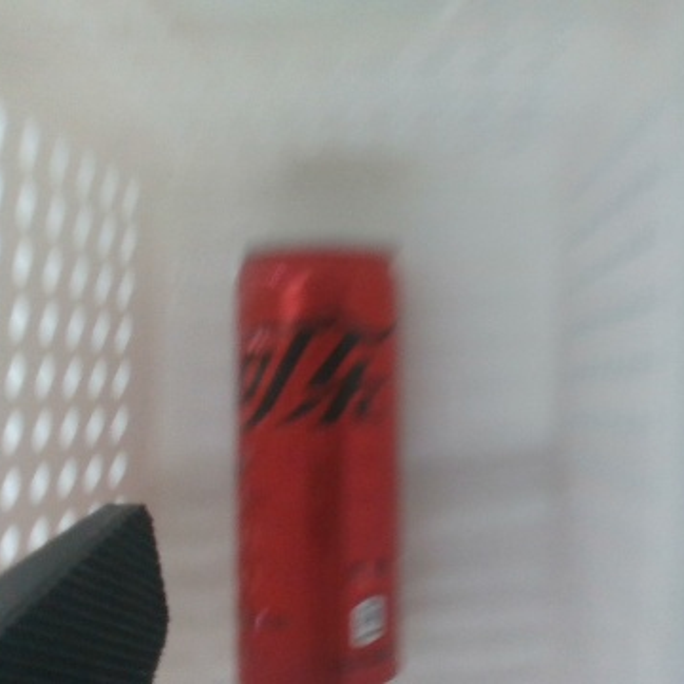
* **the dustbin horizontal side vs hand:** left
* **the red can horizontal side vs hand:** left
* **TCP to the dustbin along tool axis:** 11.0 centimetres
